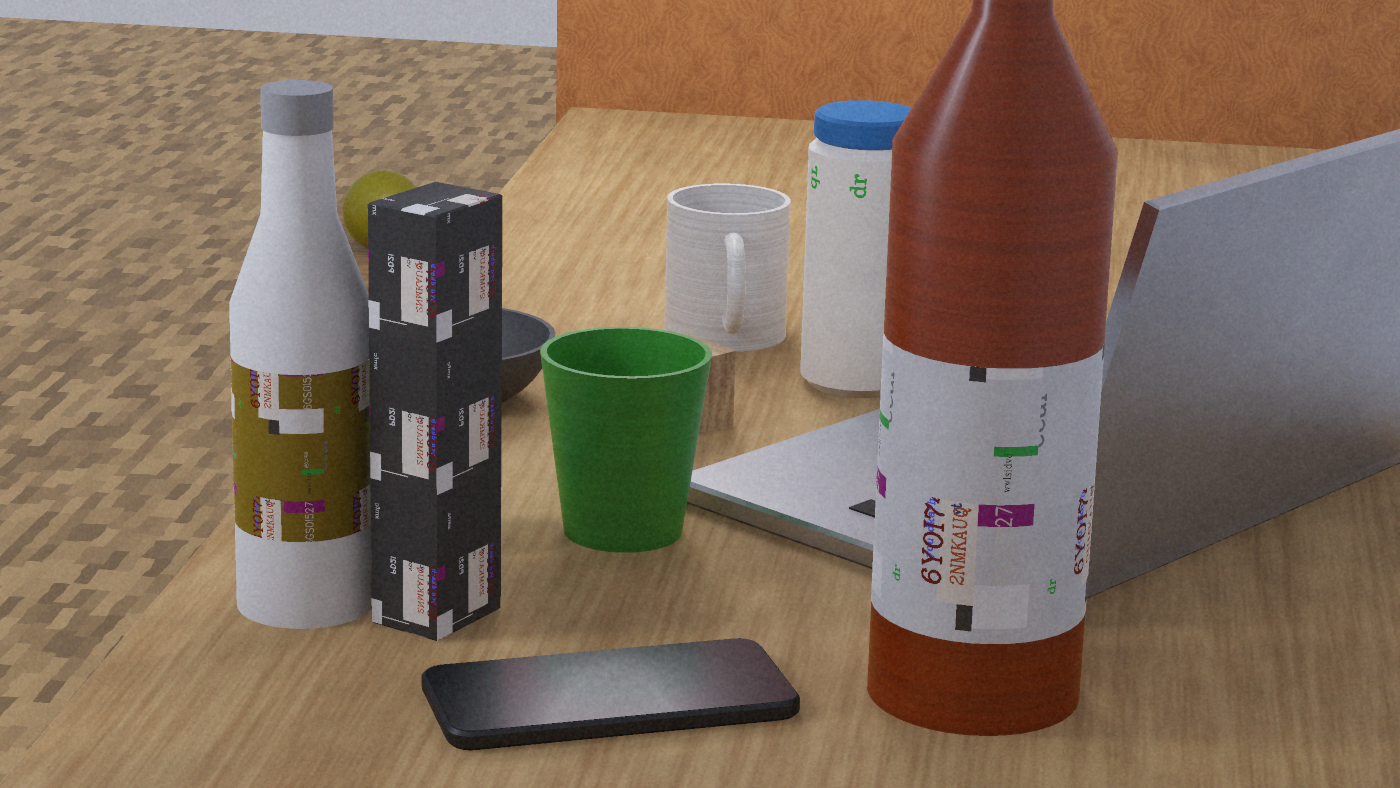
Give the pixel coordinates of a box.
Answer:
(435, 407)

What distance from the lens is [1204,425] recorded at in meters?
1.337

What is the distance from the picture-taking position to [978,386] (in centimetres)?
115.0

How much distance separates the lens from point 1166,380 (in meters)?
1.288

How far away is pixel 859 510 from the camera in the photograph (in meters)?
1.402

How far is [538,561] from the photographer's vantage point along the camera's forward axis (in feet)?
4.477

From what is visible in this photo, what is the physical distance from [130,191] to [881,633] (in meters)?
3.791

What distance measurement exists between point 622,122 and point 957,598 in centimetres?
108.4

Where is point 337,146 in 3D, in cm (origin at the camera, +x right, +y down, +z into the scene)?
(-63.0, -43.0, 517.1)

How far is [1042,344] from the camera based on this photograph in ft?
3.761

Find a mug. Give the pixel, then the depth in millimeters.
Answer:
(728, 264), 1631 millimeters

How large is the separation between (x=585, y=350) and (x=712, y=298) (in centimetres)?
27.1

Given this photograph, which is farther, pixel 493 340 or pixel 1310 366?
pixel 1310 366

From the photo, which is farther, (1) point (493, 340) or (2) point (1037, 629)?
(1) point (493, 340)

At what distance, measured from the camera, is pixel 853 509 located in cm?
140.4

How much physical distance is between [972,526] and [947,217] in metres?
0.124

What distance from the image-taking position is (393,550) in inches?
50.10

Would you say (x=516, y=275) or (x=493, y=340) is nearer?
(x=493, y=340)

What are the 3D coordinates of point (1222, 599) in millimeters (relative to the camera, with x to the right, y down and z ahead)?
(236, 93, 1341)
